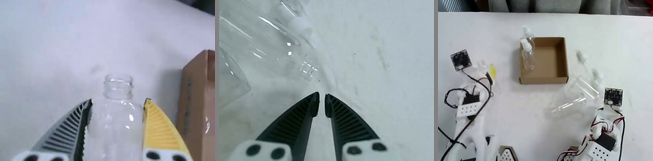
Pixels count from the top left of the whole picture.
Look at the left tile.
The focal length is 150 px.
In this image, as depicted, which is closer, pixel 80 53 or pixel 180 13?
pixel 80 53

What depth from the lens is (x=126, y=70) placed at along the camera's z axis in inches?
9.70

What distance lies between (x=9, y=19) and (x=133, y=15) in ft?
0.75

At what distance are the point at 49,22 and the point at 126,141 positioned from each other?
0.25 m

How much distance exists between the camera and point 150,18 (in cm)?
31.8

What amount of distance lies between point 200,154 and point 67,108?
158mm

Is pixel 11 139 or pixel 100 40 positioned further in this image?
pixel 100 40

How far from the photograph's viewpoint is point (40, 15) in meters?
0.27

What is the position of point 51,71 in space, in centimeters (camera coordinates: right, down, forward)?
(-8.3, -1.4, 22.4)

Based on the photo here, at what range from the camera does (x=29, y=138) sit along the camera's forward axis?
0.18m

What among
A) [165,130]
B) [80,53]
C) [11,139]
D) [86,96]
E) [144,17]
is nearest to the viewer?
[165,130]

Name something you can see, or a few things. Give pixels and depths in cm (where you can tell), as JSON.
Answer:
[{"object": "cardboard box", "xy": [196, 100], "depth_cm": 19.1}, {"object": "clear uncapped bottle", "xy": [118, 87]}]

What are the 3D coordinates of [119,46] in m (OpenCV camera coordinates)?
(0.021, -0.062, 0.270)

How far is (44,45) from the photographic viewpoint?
0.24m

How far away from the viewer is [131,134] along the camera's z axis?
0.343 feet

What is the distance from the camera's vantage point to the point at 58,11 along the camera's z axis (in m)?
0.28

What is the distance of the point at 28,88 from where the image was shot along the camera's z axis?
20.6 centimetres

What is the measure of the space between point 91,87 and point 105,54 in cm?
6.7
